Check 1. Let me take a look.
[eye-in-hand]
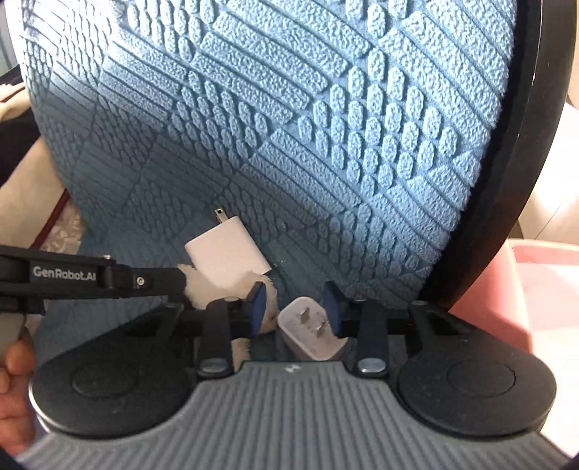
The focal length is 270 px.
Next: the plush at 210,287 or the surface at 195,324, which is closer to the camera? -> The surface at 195,324.
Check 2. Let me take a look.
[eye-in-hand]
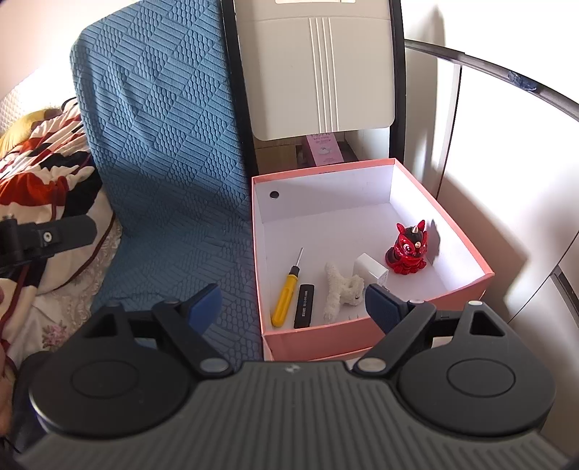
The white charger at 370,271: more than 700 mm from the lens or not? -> No.
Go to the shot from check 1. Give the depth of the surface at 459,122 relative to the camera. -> About 88 mm.
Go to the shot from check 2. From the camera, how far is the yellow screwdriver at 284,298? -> About 411 mm.
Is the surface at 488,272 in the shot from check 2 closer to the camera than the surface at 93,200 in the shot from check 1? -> No.
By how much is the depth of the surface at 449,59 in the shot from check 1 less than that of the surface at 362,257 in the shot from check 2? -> 343 mm.
